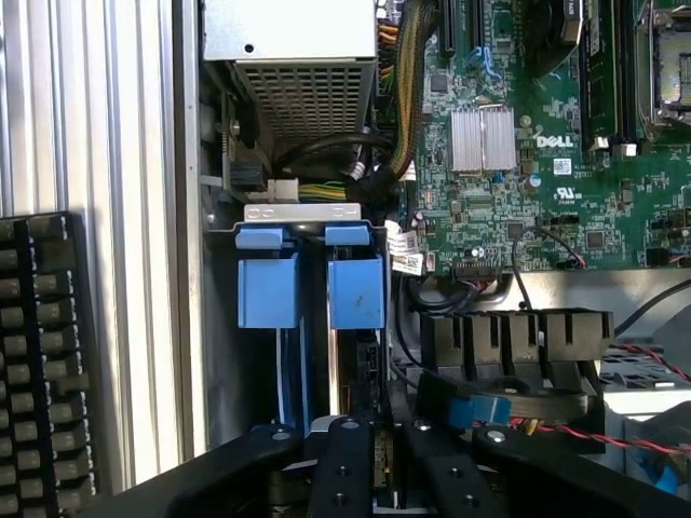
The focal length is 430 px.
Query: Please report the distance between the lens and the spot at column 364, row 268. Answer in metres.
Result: Roughly 0.163m.
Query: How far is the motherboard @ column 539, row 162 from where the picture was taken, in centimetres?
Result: The motherboard @ column 539, row 162 sits about 30.5cm away.
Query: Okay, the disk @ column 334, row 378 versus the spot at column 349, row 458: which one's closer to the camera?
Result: That would be the spot at column 349, row 458.
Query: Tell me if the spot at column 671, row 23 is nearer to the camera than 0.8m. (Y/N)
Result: Y
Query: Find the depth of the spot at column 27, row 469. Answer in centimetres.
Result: 28.5cm.
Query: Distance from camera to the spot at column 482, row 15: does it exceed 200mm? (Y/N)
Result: Y
